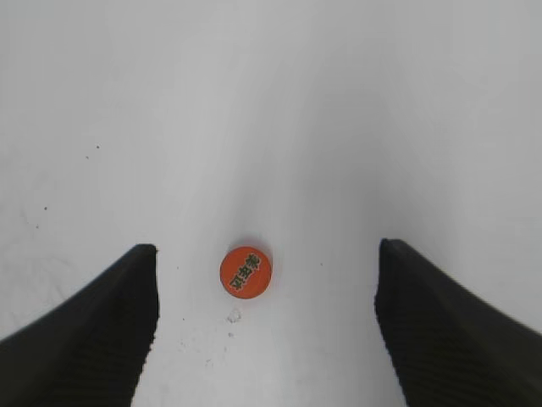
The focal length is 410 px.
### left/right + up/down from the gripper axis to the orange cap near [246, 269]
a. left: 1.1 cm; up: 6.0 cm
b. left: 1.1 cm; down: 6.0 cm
b. left: 1.1 cm; down: 6.0 cm

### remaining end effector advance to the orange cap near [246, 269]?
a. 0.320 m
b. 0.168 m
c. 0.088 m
c. 0.088 m

